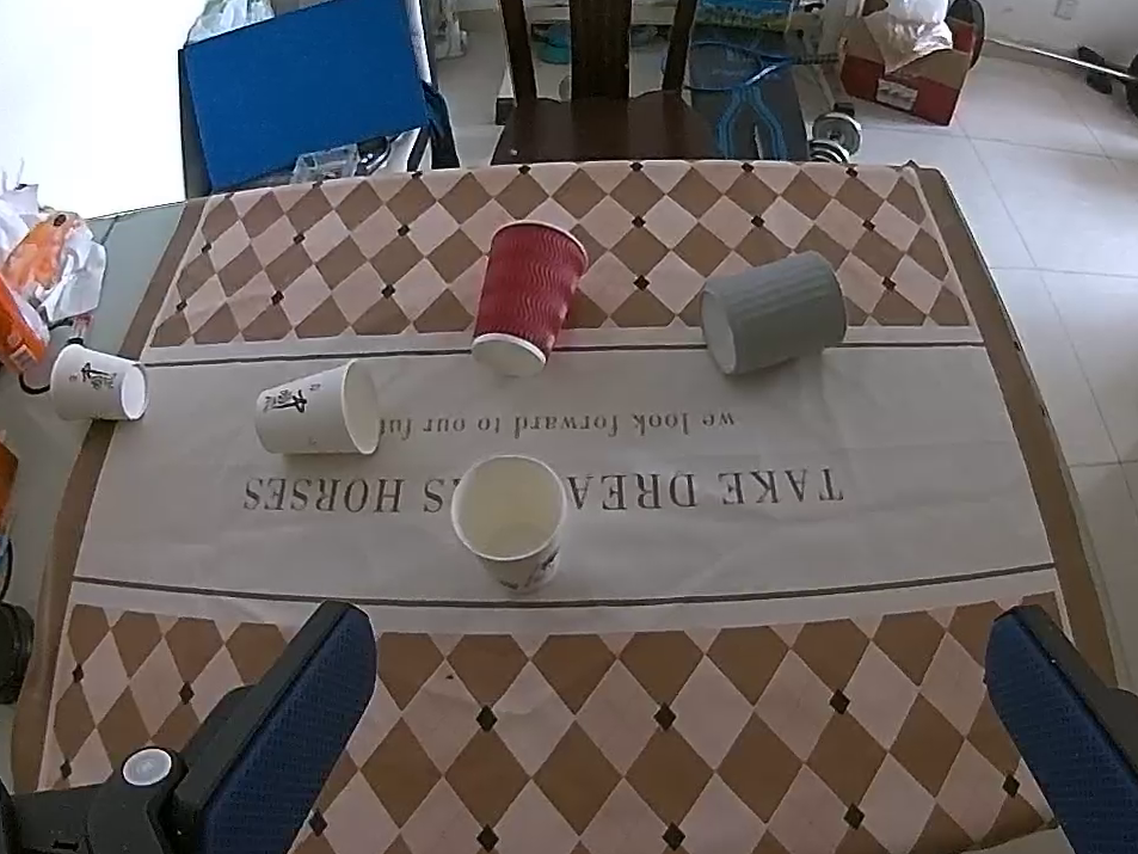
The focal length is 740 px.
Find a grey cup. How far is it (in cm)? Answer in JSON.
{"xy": [772, 313], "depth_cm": 58.3}
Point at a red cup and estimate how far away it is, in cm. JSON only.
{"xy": [526, 296], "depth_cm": 58.5}
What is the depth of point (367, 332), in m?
0.641
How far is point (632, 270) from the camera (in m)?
0.700
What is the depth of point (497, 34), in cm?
234.2
